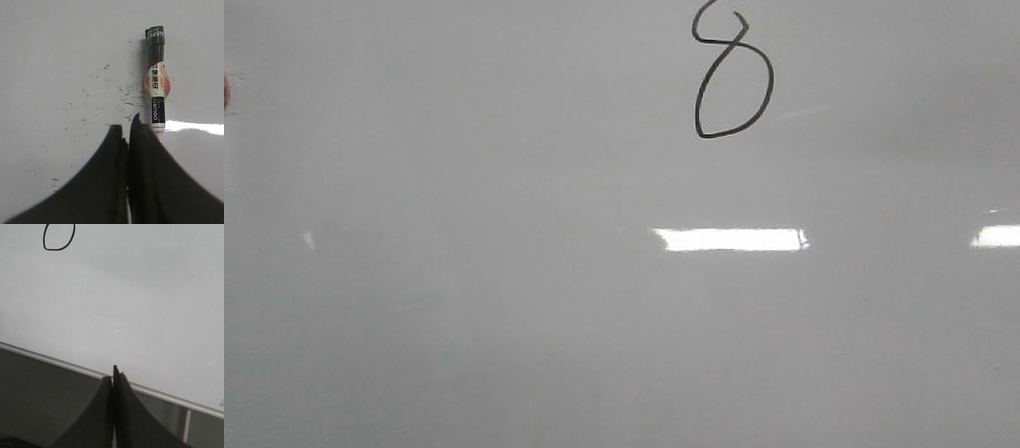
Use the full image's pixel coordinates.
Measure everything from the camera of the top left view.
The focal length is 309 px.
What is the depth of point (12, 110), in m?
0.35
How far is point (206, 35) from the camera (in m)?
0.37
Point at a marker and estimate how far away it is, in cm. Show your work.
Pixel: (156, 84)
Edge pixels: (144, 79), (169, 79)
Span in pixels = 169 - 144 = 25 px
Real span: about 2.7 cm
Distance from the camera = focal length * real span / span in pixels = 309 * 2.7 / 25 = 33.4 cm
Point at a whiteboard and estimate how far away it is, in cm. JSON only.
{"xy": [24, 33], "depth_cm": 37.1}
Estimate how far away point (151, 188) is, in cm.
7.6
